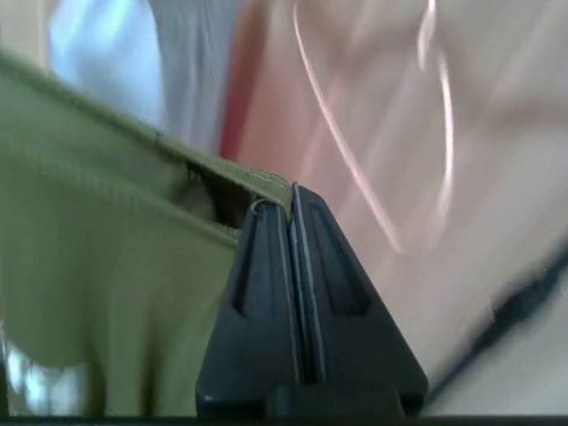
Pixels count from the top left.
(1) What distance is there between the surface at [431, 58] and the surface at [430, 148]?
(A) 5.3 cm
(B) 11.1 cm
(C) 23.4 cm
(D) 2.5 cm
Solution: (B) 11.1 cm
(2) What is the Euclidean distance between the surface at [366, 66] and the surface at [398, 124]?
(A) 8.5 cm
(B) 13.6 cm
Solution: (A) 8.5 cm
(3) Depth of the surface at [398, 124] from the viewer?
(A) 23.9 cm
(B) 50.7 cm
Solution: (B) 50.7 cm
